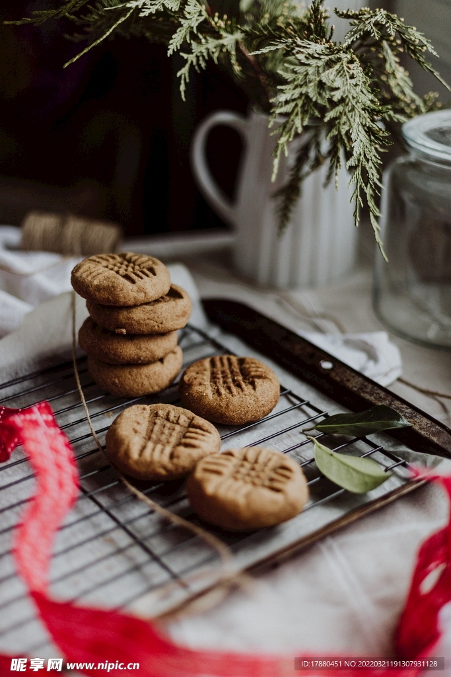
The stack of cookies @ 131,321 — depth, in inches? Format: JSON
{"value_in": 21.2}
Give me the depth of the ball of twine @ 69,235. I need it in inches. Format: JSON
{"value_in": 28.3}
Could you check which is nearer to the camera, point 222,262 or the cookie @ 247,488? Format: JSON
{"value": "cookie @ 247,488"}
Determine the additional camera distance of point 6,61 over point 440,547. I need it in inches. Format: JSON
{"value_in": 11.1}
